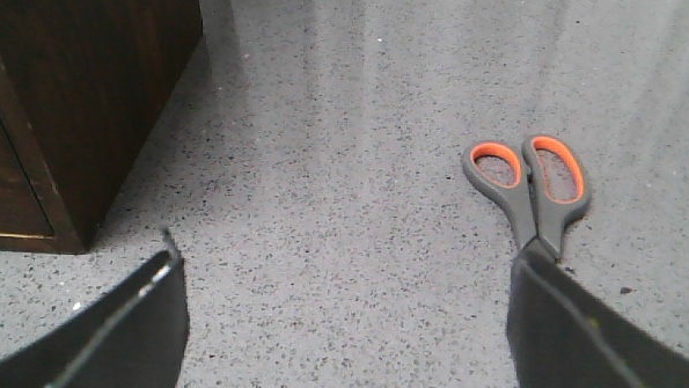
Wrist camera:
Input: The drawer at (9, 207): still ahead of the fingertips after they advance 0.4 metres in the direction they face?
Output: no
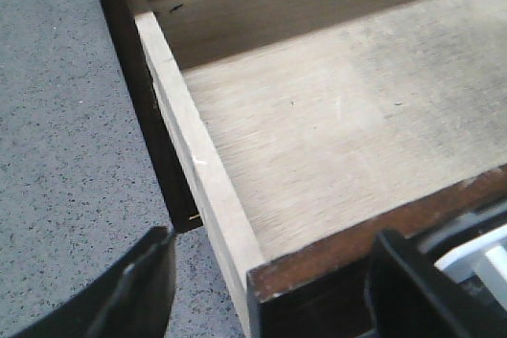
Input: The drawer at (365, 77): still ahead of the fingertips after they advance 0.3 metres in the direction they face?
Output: no
